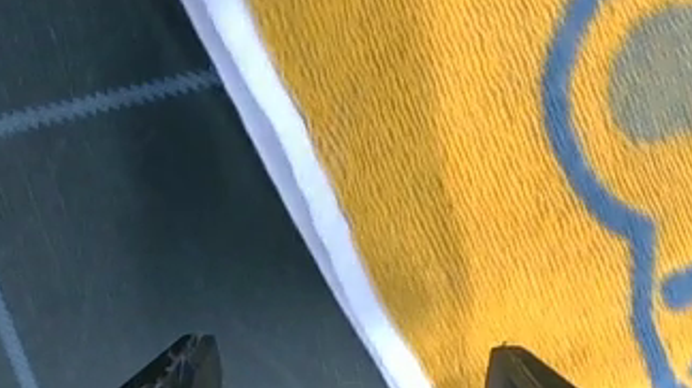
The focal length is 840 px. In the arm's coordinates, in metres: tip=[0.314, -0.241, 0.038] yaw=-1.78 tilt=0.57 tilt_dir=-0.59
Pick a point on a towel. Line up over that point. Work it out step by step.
Towel: pixel (633, 62)
Where the gripper would land: (323, 303)
Gap right in the image: about 0.059 m
Gap up in the image: about 0.049 m
Image right, in the arm's axes = (cos(yaw), sin(yaw)) = (cos(-1.78), sin(-1.78)) = (-0.208, -0.978)
Image up, in the arm's axes = (-sin(yaw), cos(yaw)) = (0.978, -0.208)
Move = gap right * image right + gap up * image up = 0.059 * (-0.208, -0.978) + 0.049 * (0.978, -0.208) = (0.036, -0.068) m
Goal = tip + move = (0.314, -0.241) + (0.036, -0.068) = (0.350, -0.309) m
Distance to move = sqrt(0.036^2 + (-0.068)^2) = 0.077 m
Lined up to begin with (within 0.02 m)? 0.077 >= 0.02, so no
